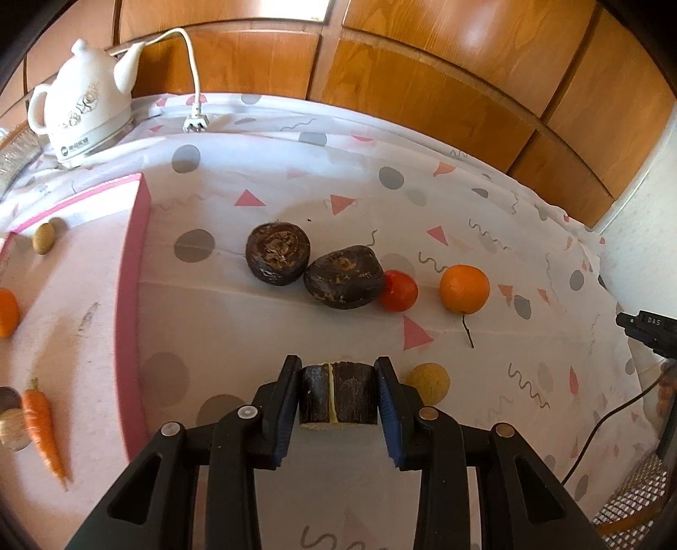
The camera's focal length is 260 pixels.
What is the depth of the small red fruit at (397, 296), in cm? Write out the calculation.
Physical size ~ 2.6 cm
Opposite edges: (395, 311), (403, 272)
Apparent size = sqrt((403 - 395)**2 + (311 - 272)**2) = 40 px
Depth = focal length * physical size / apparent size = 260 * 2.6 / 40 = 16.9 cm
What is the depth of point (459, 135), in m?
0.346
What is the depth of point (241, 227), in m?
0.185
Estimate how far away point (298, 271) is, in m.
0.160
